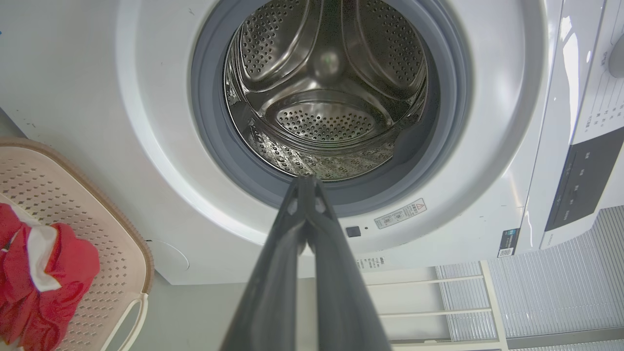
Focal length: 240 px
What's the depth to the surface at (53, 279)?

26.4 cm, roughly.

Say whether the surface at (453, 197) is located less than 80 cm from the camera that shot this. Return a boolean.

True

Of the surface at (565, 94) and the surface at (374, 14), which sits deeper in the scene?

The surface at (374, 14) is deeper.

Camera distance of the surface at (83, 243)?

I'd say 31.9 cm.

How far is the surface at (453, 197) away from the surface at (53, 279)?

52.6 cm or so.

